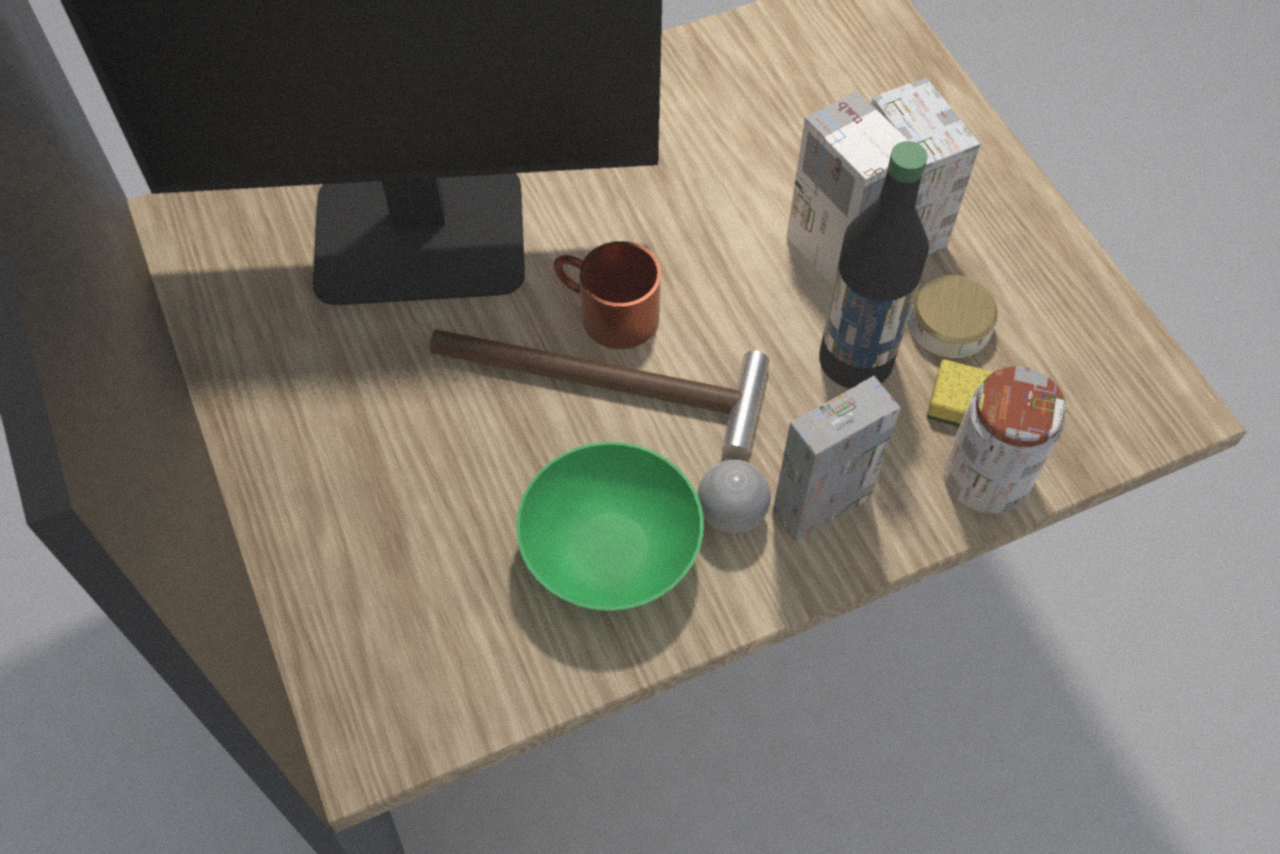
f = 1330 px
- distance camera the bowl seen at x=609, y=526
- 1.25m.
- From the camera, how far is the spot at pixel x=266, y=42?
- 1.17m.
- From the mug seen at x=620, y=284, how far is the box seen at x=834, y=457?
- 0.36m.
- What's the depth to the monitor seen at x=383, y=118?
- 1.26m.
- What's the camera's distance to the mug seen at x=620, y=284?
- 1.39m.
